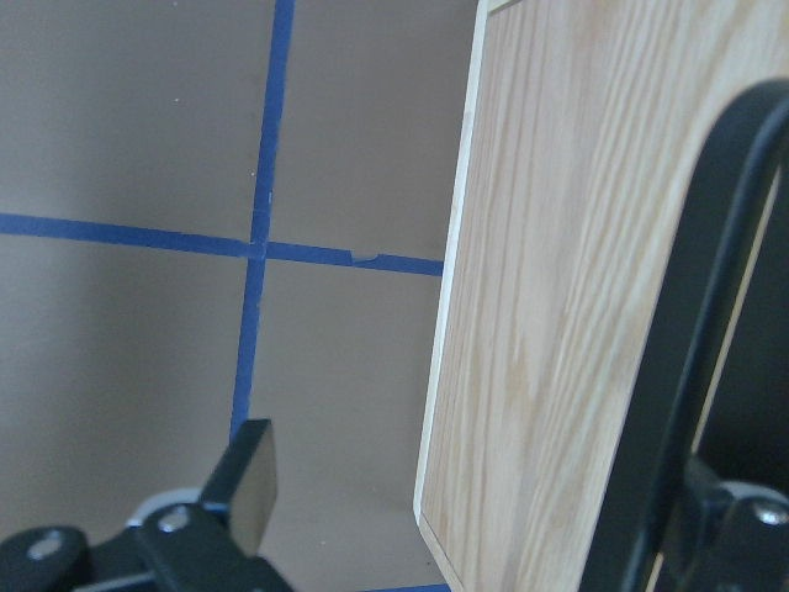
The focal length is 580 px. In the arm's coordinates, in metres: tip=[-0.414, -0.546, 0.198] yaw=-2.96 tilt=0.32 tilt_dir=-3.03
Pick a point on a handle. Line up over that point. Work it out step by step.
Handle: at (690, 345)
Where the gripper would land: (327, 289)
Error right in the picture ≈ 0.026 m
Error up in the picture ≈ 0.040 m (as if seen from straight overhead; perspective puts the point's pixel below the landing spot)
Picture right, in the arm's axes = (cos(yaw), sin(yaw)) = (cos(-2.96), sin(-2.96)) = (-0.984, -0.181)
Picture up, in the arm's axes = (-sin(yaw), cos(yaw)) = (0.181, -0.984)
Move = error right * picture right + error up * picture up = 0.026 * (-0.984, -0.181) + 0.040 * (0.181, -0.984) = (-0.018, -0.044) m
Target = tip + move = (-0.414, -0.546) + (-0.018, -0.044) = (-0.432, -0.590) m
Distance to move = sqrt((-0.018)^2 + (-0.044)^2) = 0.048 m
Lined up to begin with (within 0.02 m)? 0.048 >= 0.02, so no
